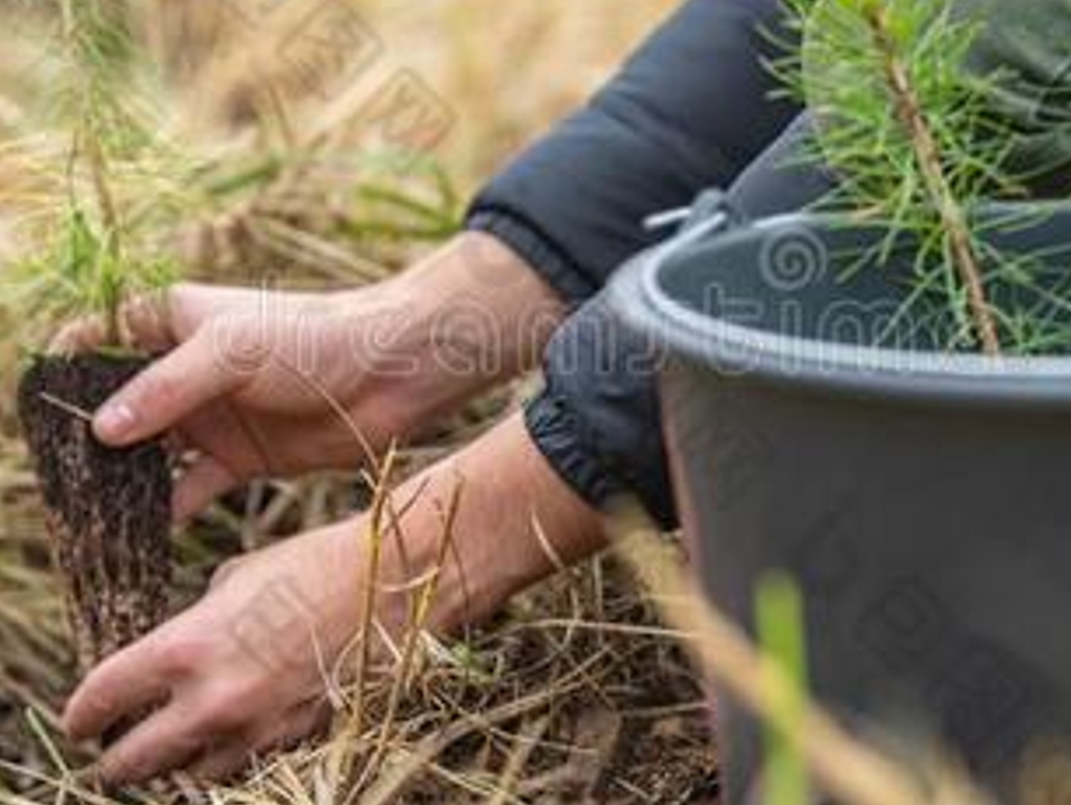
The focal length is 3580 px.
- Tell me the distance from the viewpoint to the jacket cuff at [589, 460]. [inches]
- About 51.0 inches
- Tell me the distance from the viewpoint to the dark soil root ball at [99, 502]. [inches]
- About 55.0 inches
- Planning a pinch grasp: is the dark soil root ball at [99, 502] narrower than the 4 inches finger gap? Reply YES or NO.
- YES
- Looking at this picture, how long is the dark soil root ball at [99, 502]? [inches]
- About 4.5 inches
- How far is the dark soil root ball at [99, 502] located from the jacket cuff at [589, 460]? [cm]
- About 21.8 centimeters
